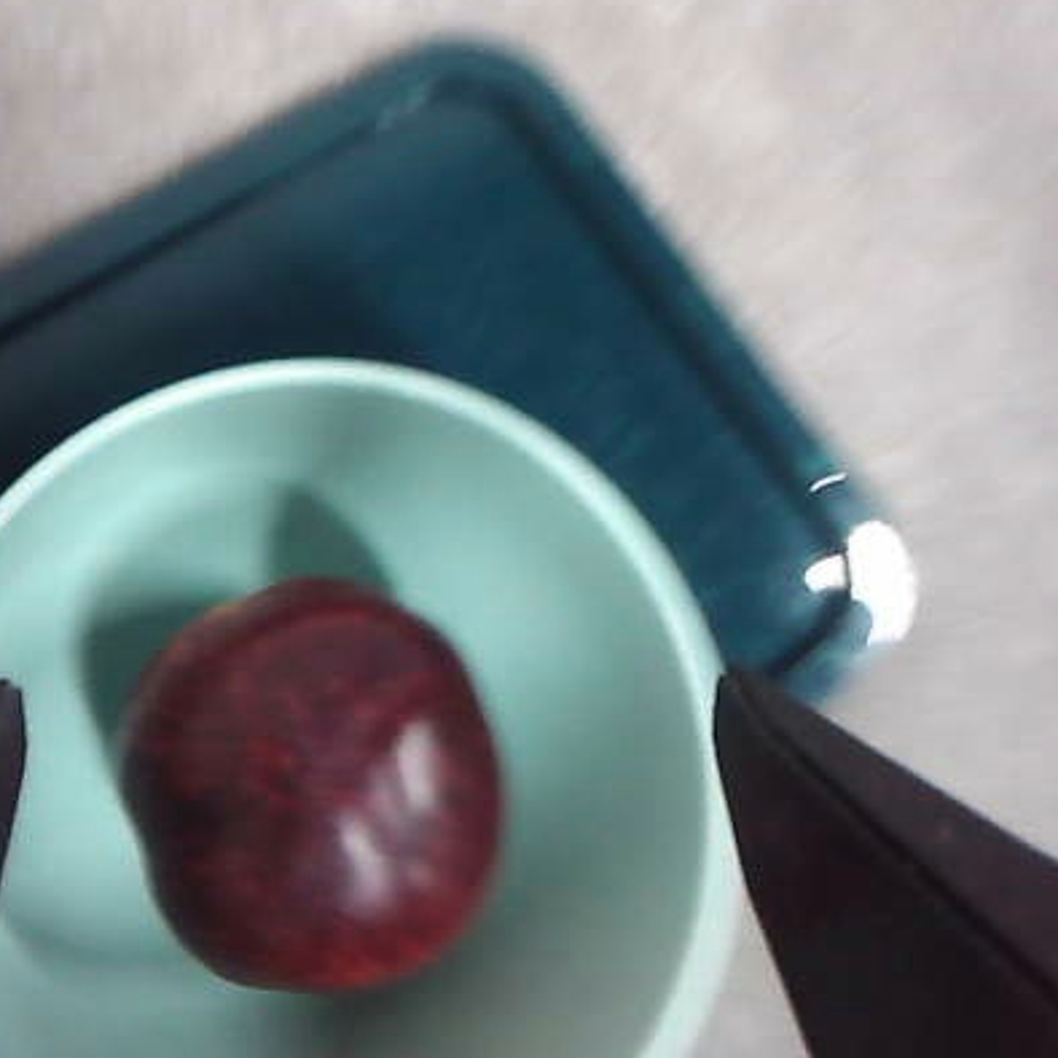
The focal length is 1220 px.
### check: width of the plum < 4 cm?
Nope.

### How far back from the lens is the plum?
Around 16.6 cm.

